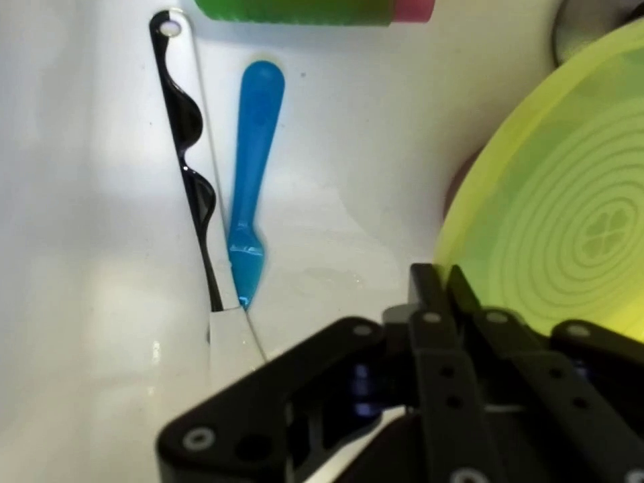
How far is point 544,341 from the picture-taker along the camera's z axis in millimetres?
119

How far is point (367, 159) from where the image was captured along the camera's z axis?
284mm

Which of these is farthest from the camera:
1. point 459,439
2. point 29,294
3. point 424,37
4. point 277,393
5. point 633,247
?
point 29,294

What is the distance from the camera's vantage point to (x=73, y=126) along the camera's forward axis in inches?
10.15

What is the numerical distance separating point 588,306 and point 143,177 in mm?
232

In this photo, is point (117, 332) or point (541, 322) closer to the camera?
point (541, 322)

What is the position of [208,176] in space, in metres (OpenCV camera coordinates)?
(-0.062, -0.035, 0.272)

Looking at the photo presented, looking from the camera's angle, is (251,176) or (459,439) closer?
(459,439)

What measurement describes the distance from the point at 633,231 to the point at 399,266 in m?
0.137

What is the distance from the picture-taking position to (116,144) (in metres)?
0.263

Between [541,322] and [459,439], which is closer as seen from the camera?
[459,439]

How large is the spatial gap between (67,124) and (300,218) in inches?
5.15

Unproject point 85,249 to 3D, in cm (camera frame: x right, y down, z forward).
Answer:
(-13.2, 0.4, 28.1)

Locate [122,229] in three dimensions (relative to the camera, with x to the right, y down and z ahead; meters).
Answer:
(-0.111, -0.007, 0.279)

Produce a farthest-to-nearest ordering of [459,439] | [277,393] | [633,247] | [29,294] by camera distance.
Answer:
[29,294] → [633,247] → [277,393] → [459,439]

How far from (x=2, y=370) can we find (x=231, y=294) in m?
0.142

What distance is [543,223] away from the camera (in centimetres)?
18.4

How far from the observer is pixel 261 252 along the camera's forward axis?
0.962 ft

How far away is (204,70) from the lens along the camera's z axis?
10.10 inches

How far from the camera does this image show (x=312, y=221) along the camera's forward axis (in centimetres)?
29.3

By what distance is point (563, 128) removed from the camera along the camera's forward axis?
0.161 metres

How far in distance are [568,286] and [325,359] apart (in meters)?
0.145
